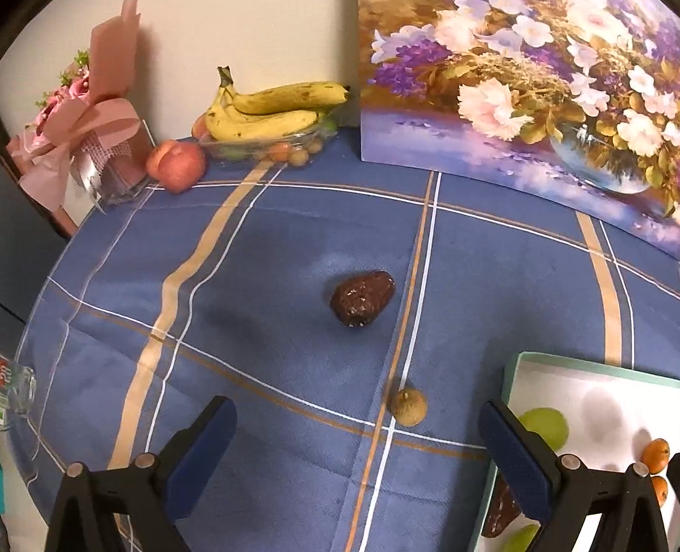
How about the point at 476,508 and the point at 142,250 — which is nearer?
the point at 476,508

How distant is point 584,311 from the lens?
20.3 centimetres

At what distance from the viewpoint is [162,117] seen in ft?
1.497

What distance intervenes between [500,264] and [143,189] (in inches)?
21.52

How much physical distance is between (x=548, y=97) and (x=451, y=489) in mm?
385

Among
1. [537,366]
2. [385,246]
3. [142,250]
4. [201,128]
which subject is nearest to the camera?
[537,366]

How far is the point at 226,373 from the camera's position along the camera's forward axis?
217 millimetres

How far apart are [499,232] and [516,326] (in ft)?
0.346

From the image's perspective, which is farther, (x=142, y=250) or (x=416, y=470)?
(x=142, y=250)

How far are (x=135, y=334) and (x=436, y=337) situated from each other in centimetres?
29.6

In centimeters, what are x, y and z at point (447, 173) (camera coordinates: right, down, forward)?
(13.0, -13.0, 32.9)

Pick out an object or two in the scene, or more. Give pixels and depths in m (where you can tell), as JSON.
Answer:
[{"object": "small tan fruit", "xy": [409, 407], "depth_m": 0.171}, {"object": "red apple", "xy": [176, 165], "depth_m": 0.345}, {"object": "pink bouquet", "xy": [88, 136]}, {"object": "tray", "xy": [602, 368], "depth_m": 0.154}]

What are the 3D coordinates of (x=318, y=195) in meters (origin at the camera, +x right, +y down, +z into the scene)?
(-0.024, -0.091, 0.321)

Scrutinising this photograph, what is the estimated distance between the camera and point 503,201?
29.3 centimetres

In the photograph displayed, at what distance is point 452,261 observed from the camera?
251 millimetres

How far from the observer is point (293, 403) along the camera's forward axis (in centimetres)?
20.0

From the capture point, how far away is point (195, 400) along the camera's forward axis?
207mm

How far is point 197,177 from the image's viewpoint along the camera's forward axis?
0.377 metres
